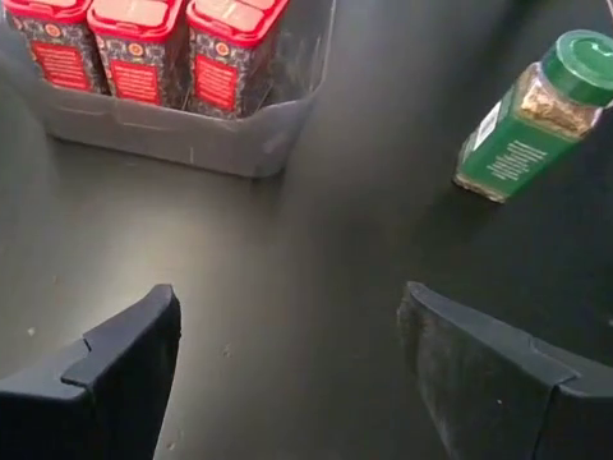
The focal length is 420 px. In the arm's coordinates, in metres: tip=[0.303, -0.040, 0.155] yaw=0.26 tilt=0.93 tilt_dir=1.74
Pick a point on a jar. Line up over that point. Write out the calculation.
Jar: pixel (534, 115)
Spot straight below the gripper: (241, 406)
Error right in the picture ≈ 0.162 m
Error up in the picture ≈ 0.144 m
Picture right, in the arm's axes = (cos(yaw), sin(yaw)) = (cos(0.26), sin(0.26)) = (0.966, 0.257)
Picture up, in the arm's axes = (-sin(yaw), cos(yaw)) = (-0.257, 0.966)
Move = error right × picture right + error up × picture up = 0.162 × (0.966, 0.257) + 0.144 × (-0.257, 0.966) = (0.119, 0.181) m
New position = tip + move = (0.303, -0.040) + (0.119, 0.181) = (0.422, 0.141) m
Distance to move = √(0.119² + 0.181²) = 0.217 m
Already lined up (within 0.02 m)? 0.217 ≥ 0.02, so no
